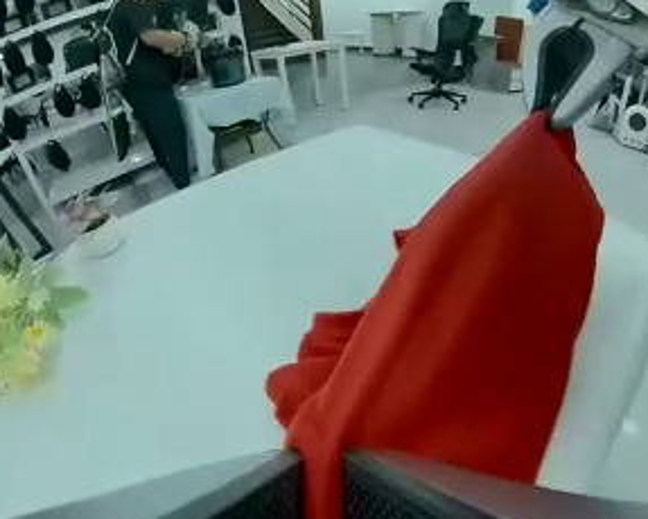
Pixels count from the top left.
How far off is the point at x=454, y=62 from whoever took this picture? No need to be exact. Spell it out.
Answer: three hundred sixteen centimetres
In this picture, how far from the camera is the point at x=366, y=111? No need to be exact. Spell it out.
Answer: three hundred fifty-seven centimetres
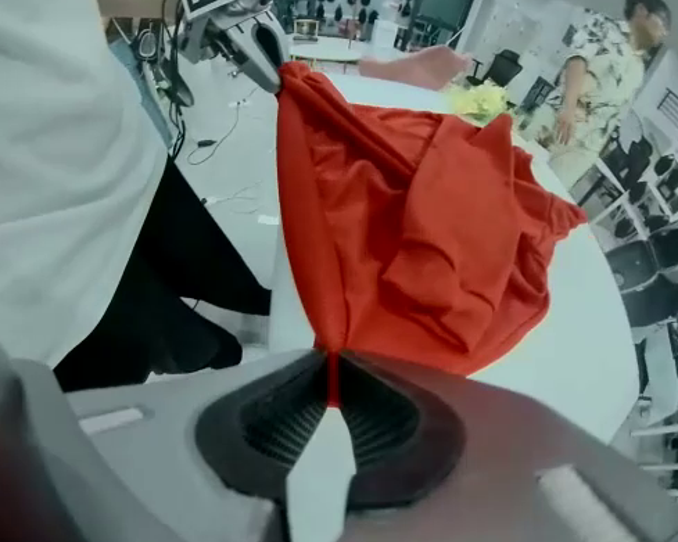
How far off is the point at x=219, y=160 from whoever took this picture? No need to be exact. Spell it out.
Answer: one hundred twenty-nine centimetres
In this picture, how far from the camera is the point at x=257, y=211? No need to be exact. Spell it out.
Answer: one hundred seventeen centimetres
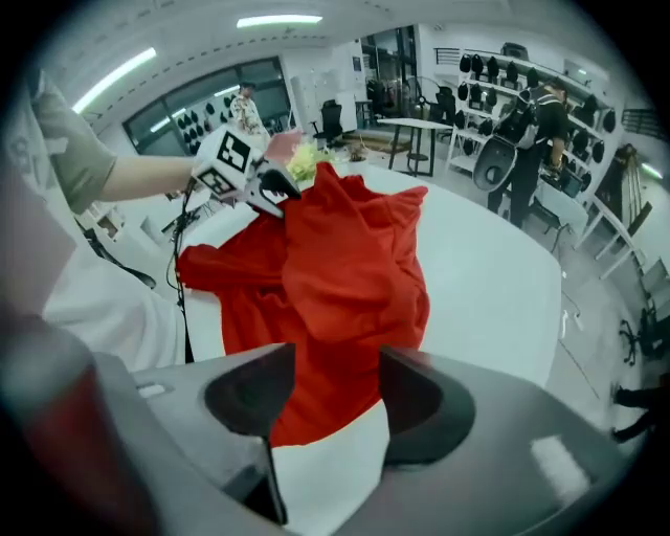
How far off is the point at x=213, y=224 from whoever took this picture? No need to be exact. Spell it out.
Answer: forty centimetres
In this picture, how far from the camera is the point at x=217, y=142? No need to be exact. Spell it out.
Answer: fourteen centimetres
